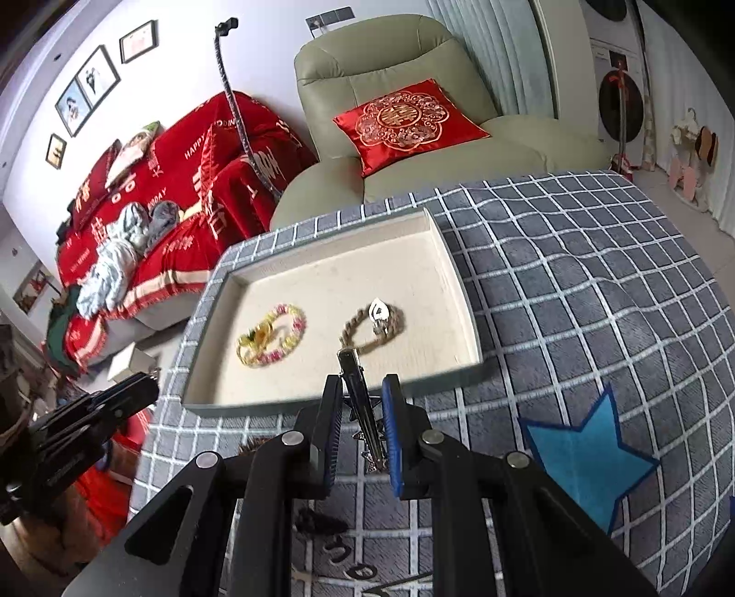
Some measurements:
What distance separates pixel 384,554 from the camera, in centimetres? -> 14
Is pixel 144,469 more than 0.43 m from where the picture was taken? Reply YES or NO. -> NO
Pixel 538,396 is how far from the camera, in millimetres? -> 174
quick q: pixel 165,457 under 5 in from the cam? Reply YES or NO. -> NO
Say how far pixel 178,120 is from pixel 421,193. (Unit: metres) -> 1.61
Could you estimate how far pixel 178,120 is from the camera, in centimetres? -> 108
